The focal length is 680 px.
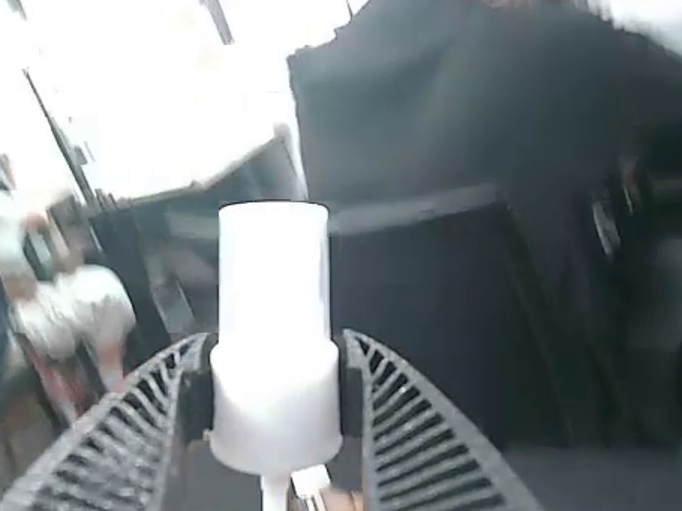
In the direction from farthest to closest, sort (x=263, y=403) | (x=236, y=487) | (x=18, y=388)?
(x=18, y=388), (x=236, y=487), (x=263, y=403)

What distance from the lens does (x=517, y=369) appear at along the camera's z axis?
2.334 feet

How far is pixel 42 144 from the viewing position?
104.90 inches

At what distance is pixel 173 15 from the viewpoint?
247.5cm

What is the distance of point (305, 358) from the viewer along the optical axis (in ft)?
0.411

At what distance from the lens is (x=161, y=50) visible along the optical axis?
2.553 metres

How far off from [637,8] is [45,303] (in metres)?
1.728

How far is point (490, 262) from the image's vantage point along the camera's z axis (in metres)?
0.671

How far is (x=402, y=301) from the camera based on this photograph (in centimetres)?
70.8

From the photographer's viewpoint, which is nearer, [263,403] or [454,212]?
[263,403]

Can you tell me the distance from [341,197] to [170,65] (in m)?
2.011

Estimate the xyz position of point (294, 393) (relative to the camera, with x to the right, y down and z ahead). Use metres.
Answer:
(-0.008, 0.025, 0.124)

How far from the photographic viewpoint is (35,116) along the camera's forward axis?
2816 mm

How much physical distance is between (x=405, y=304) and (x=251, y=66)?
6.242 feet

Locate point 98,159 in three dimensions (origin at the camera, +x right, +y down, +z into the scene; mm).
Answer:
(-1013, -400, 2785)

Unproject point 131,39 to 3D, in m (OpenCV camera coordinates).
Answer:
(-0.816, -0.840, 2.589)

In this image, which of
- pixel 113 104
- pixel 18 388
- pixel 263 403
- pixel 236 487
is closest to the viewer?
pixel 263 403

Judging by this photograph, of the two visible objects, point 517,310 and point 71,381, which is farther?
point 71,381

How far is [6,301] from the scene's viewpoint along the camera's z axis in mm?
1926

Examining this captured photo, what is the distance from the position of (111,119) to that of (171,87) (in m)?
0.335

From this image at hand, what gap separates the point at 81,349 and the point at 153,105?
1.112 meters

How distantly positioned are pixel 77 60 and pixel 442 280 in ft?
8.172

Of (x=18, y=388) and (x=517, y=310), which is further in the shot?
(x=18, y=388)
